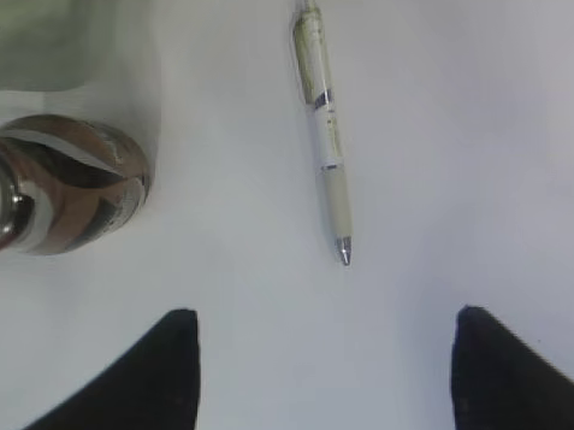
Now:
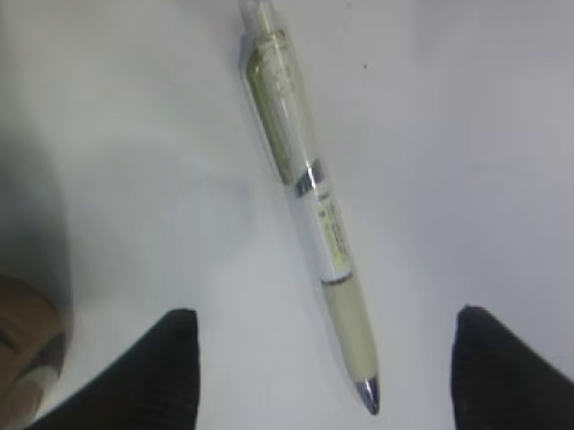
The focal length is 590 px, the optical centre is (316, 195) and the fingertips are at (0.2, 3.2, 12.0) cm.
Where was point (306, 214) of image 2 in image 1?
[318, 121]
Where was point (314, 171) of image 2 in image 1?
[328, 94]
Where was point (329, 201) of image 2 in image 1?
[334, 115]
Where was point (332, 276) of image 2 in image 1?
[329, 162]
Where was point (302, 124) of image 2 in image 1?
[324, 65]
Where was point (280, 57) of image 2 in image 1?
[316, 23]
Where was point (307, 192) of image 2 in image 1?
[321, 106]
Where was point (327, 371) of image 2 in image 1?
[316, 233]
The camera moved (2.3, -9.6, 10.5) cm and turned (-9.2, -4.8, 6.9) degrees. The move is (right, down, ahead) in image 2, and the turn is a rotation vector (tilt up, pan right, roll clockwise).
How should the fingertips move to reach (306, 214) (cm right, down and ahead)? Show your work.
Match in image 1: (318, 121)
Lens distortion: small
Without the rotation = (318, 121) rotated by (9.2, 4.8, -6.9) degrees = (353, 19)
Disparity in y = 19 - 214 = -195 px
Pixels from centre = 19 - 195 = -176 px
Depth = (focal length * move down - pixels from centre * move ahead) / disparity = (590 * (-9.6) - (-176) * 10.5) / (-195) = (-5664 - (-1848)) / (-195) = -3816 / (-195) = 19.6 cm
Right of the camera = (x - centre x) * depth / focal length = (306 - 316) * 19.6 / 590 = -0.3 cm
Down from the camera = (y - centre y) * depth / focal length = (214 - 195) * 19.6 / 590 = 0.6 cm
Offset = (right, down, depth) - fingertips = (-0.3, 0.6, 19.6) - (0.2, 3.2, 12.0) = (-0.5, -2.6, 7.6) cm
If I closed now, would that point be between the fingertips? no
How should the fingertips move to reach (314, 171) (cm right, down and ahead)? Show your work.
Match in image 1: (328, 94)
Lens distortion: small
Without the rotation = (328, 94) rotated by (9.2, 4.8, -6.9) degrees = (360, -11)
Disparity in y = -11 - 171 = -182 px
Pixels from centre = -11 - 195 = -206 px
Depth = (focal length * move down - pixels from centre * move ahead) / disparity = (590 * (-9.6) - (-206) * 10.5) / (-182) = (-5664 - (-2163)) / (-182) = -3501 / (-182) = 19.2 cm
Right of the camera = (x - centre x) * depth / focal length = (314 - 316) * 19.2 / 590 = -0.1 cm
Down from the camera = (y - centre y) * depth / focal length = (171 - 195) * 19.2 / 590 = -0.8 cm
Offset = (right, down, depth) - fingertips = (-0.1, -0.8, 19.2) - (0.2, 3.2, 12.0) = (-0.3, -4.0, 7.2) cm
If I closed now, would that point be between the fingertips? no
